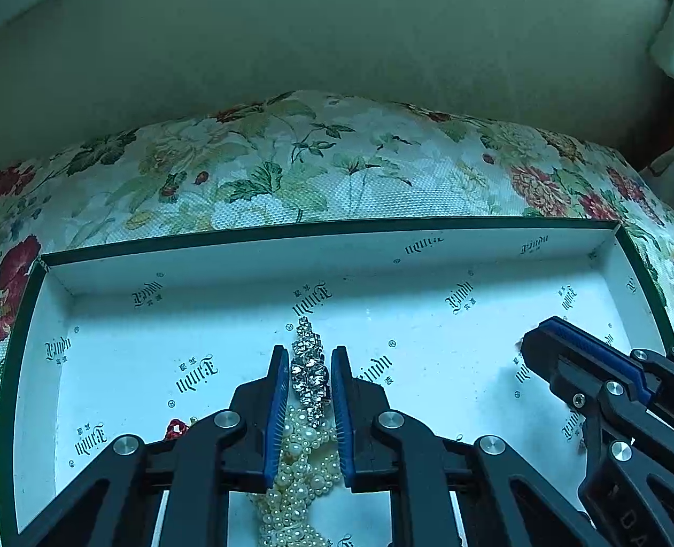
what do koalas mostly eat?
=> Koalas mostly eat eucalyptus leaves.
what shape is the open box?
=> It's rectangular with low straight sides.
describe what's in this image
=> Black gripper jaws are closing around a jewelry piece with clear stones and pearl-like beads in an open white printed box, with floral fabric behind it and another dark gripper at the right.
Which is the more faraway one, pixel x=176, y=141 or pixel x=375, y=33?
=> pixel x=375, y=33
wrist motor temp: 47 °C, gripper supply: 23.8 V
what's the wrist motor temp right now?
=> 47 °C
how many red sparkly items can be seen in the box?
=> Just one
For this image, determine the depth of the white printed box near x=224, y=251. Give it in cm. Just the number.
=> 12
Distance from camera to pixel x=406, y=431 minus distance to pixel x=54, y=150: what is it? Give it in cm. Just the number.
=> -16
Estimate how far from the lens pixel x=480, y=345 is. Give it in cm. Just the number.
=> 14
